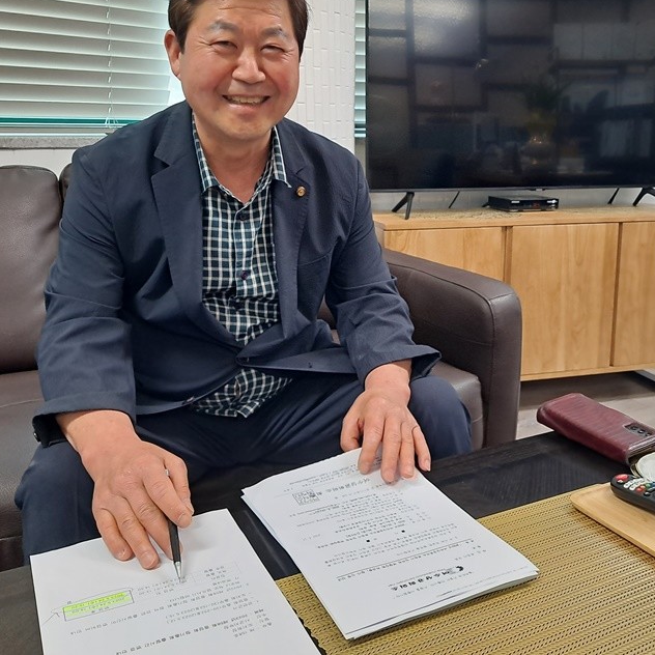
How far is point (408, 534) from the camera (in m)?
0.793
